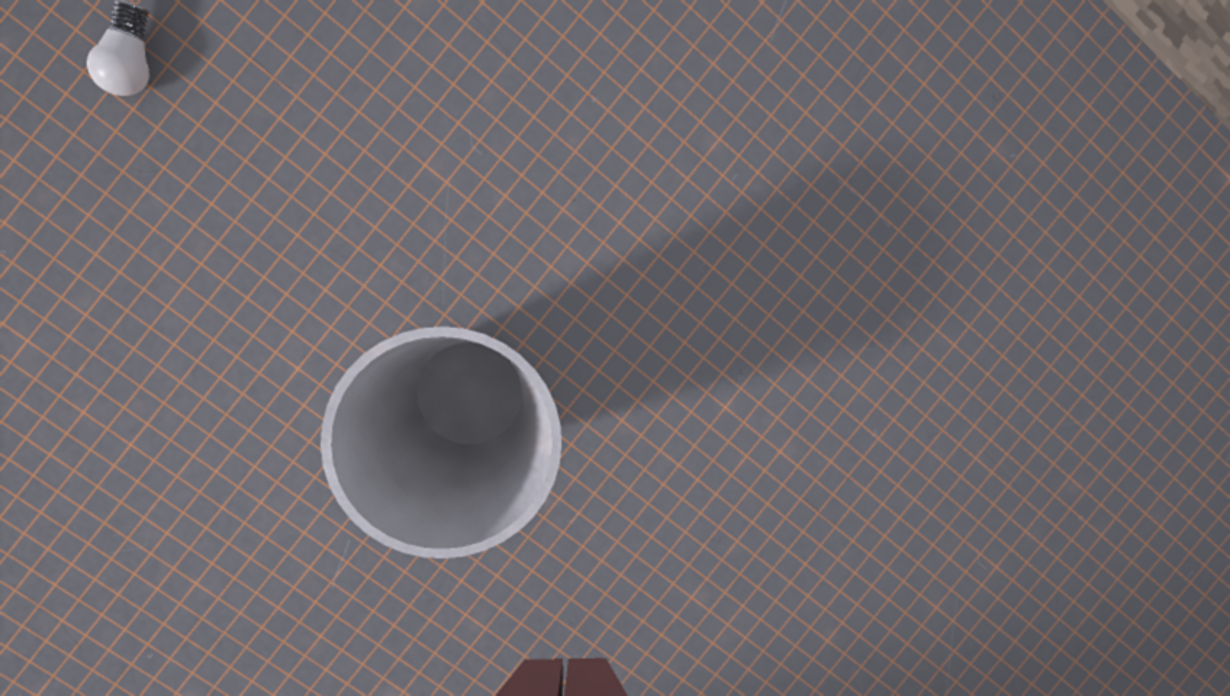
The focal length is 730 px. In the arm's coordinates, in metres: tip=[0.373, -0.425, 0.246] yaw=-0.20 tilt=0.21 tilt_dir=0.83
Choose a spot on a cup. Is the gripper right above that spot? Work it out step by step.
Cup: at (441, 442)
Going straight down, the gripper lands at: (546, 431)
Error right in the picture ≈ -0.046 m
Error up in the picture ≈ -0.001 m
Picture right, in the arm's axes = (cos(yaw), sin(yaw)) = (cos(-0.20), sin(-0.20)) = (0.980, -0.199)
Picture up, in the arm's axes = (-sin(yaw), cos(yaw)) = (0.199, 0.980)
Move = error right * picture right + error up * picture up = -0.046 * (0.980, -0.199) + (-0.001) * (0.199, 0.980) = (-0.045, 0.008) m
Target = tip + move = (0.373, -0.425) + (-0.045, 0.008) = (0.328, -0.417) m
Distance to move = sqrt((-0.045)^2 + 0.008^2) = 0.046 m
Lined up (within 0.02 m)? 0.046 >= 0.02, so no
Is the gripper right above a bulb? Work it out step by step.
Bulb: at (121, 52)
Going straight down, the gripper lands at: (546, 431)
Error right in the picture ≈ -0.158 m
Error up in the picture ≈ 0.157 m
Picture right, in the arm's axes = (cos(yaw), sin(yaw)) = (cos(-0.20), sin(-0.20)) = (0.980, -0.199)
Picture up, in the arm's axes = (-sin(yaw), cos(yaw)) = (0.199, 0.980)
Move = error right * picture right + error up * picture up = -0.158 * (0.980, -0.199) + 0.157 * (0.199, 0.980) = (-0.124, 0.185) m
Target = tip + move = (0.373, -0.425) + (-0.124, 0.185) = (0.249, -0.240) m
Distance to move = sqrt((-0.124)^2 + 0.185^2) = 0.223 m
Lined up (within 0.02 m)? 0.223 >= 0.02, so no
